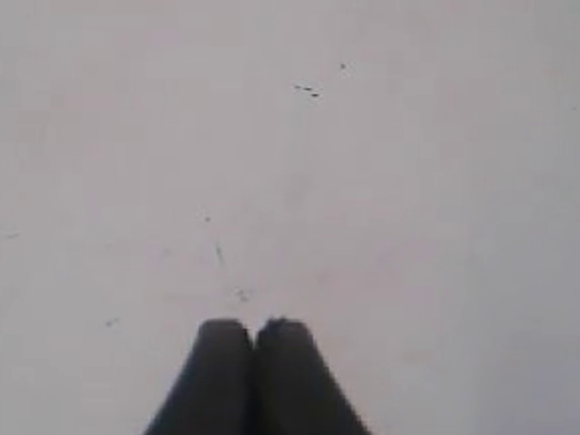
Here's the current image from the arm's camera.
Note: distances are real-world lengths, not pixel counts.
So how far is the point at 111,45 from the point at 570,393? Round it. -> Estimated: 19 centimetres.
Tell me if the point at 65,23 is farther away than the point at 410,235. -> Yes
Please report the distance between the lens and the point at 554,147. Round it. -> It's roughly 30 centimetres from the lens.
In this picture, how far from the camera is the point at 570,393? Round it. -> The depth is 25 centimetres.
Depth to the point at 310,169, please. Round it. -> The depth is 29 centimetres.
